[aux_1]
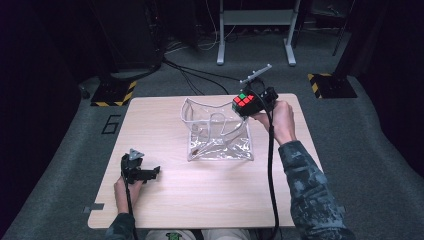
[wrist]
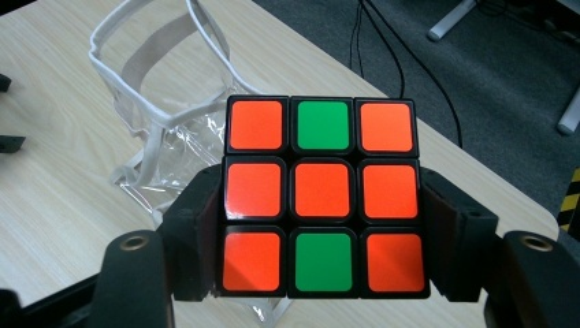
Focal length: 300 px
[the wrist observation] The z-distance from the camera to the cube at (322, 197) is 8.1 centimetres.
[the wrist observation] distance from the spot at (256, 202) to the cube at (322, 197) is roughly 1.8 centimetres
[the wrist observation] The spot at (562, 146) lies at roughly 133.8 centimetres from the camera.
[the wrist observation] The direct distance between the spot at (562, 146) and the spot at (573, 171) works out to 12.0 centimetres.
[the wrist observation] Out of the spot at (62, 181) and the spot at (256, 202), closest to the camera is the spot at (256, 202).
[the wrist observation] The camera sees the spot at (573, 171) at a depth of 129.0 centimetres.
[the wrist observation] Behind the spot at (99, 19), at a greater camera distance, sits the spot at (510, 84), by 102.2 centimetres.
